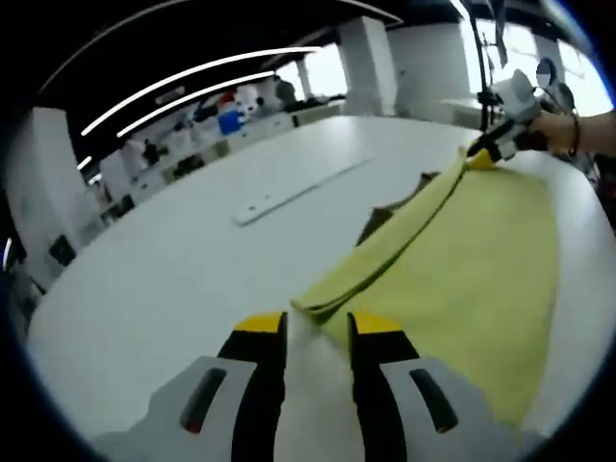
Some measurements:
<question>Work out how far the white table located at [144, 279] is from the camera's viewpoint. Write numbers in words.</question>
<answer>Twenty-one centimetres.</answer>
<question>Let me know the depth of the flat white strip located at [298, 188]. Write numbers in words.</question>
<answer>Thirty-two centimetres.</answer>
<question>What depth would a depth sensor at the camera report for pixel [452, 167]? Write numbers in words.</question>
<answer>Twenty-six centimetres.</answer>
<question>what depth is the yellow garment located at [462, 260] at
Write numbers in words.</question>
<answer>Fourteen centimetres.</answer>
<question>What's the range from the camera to pixel [316, 71]? Write numbers in words.</question>
<answer>Four hundred forty-four centimetres.</answer>
<question>how much farther is pixel [290, 89] compared to pixel [191, 186]
Write numbers in words.</question>
<answer>Three hundred forty-three centimetres.</answer>
<question>Work out which of pixel [179, 347] and pixel [413, 69] is closer to the camera.</question>
<answer>Pixel [179, 347].</answer>
<question>dist the flat white strip located at [298, 188] to the yellow garment located at [462, 260]? Write numbers in words.</question>
<answer>Twenty-five centimetres.</answer>
